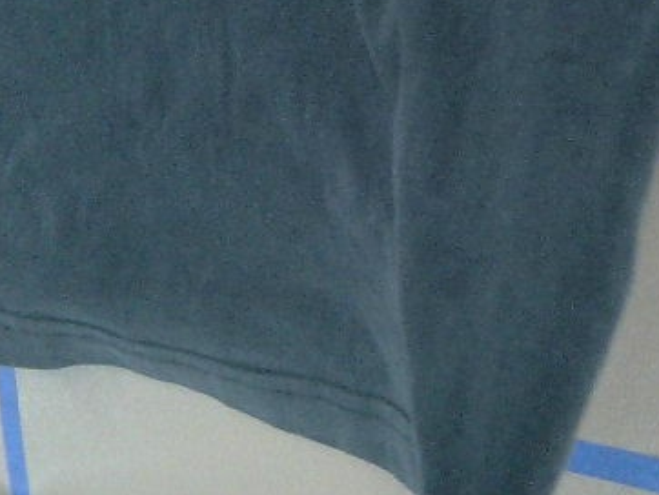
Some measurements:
How far from the camera would you say the spot at (x=314, y=301) is?
=> It's 9.6 inches away.
how far away is the spot at (x=394, y=486) from the camera in this shot
=> About 10.1 inches.
What's the z-distance of the spot at (x=90, y=457) from the camera?
=> Somewhere near 12.4 inches.
